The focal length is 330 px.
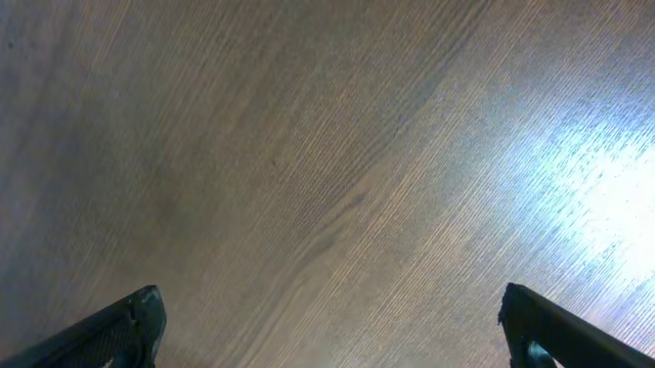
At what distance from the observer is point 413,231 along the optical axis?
0.967 ft

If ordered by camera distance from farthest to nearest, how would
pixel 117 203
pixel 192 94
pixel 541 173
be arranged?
pixel 117 203 → pixel 192 94 → pixel 541 173

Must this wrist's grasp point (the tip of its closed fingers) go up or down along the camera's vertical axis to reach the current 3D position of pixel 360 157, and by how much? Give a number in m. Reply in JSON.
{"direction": "up", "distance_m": 0.057}

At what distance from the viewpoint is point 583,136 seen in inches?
10.56

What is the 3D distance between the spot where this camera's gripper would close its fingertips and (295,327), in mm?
250

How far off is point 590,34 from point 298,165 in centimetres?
25.7

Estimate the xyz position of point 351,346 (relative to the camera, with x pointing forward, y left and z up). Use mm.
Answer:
(316, -26, -156)

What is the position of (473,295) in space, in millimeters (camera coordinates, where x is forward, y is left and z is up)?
(295, -133, -101)

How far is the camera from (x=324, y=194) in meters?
0.301

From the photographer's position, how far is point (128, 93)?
31.2 centimetres

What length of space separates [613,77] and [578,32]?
0.045 metres

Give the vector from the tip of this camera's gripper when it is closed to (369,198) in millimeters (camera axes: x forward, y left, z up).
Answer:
(201, -41, 21)

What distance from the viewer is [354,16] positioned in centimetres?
27.9

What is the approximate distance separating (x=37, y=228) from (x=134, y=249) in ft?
0.364

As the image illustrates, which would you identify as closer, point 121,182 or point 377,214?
point 377,214

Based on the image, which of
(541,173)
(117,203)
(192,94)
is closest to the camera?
(541,173)

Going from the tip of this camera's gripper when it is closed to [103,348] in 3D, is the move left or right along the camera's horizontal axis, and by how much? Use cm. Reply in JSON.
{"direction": "left", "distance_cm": 5.0}

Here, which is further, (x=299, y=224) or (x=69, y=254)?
(x=69, y=254)

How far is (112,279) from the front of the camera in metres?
0.339

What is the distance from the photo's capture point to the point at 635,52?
0.842 ft

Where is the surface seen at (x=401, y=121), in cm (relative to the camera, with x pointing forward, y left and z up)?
(28.5, -6.6, 5.3)

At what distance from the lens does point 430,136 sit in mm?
283

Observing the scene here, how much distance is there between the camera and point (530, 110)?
0.271 metres

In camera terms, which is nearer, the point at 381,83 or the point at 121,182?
the point at 381,83

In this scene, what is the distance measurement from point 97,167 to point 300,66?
223 millimetres

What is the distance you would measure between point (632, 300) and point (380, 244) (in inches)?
8.54

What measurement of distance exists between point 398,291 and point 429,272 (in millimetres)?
33
